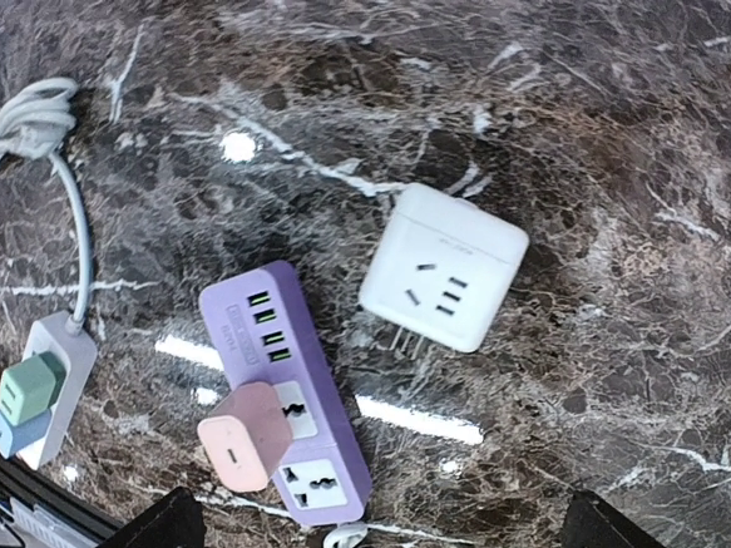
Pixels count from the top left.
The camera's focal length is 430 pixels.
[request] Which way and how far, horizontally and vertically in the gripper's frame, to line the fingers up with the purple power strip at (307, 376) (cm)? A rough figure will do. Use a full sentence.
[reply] Aligning the claw with the purple power strip at (307, 376) in the tool frame takes 4cm to the left and 4cm down.
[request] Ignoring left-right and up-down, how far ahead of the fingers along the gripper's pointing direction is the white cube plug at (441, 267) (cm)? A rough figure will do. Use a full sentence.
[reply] The approach depth from the fingertips to the white cube plug at (441, 267) is about 10cm.
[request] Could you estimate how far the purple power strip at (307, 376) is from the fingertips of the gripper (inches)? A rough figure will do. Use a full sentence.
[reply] The gap between the jaw tips and the purple power strip at (307, 376) is about 5in.
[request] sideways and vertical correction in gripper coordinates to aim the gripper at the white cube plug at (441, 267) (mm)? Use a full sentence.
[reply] In the gripper's own frame, pointing the fingers straight at the white cube plug at (441, 267) calls for a shift of 23mm to the right and 26mm up.
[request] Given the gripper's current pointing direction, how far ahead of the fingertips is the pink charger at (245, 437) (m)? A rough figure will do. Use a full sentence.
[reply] Along the tool axis, the pink charger at (245, 437) sits beyond the tool tip by 0.08m.
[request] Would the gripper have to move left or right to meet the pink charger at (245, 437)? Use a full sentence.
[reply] From the hand's current position, the pink charger at (245, 437) is to the left.
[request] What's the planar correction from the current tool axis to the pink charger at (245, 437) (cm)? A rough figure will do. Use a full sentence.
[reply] The in-plane displacement from the gripper axis to the pink charger at (245, 437) amounts to 6cm to the left and 5cm down.
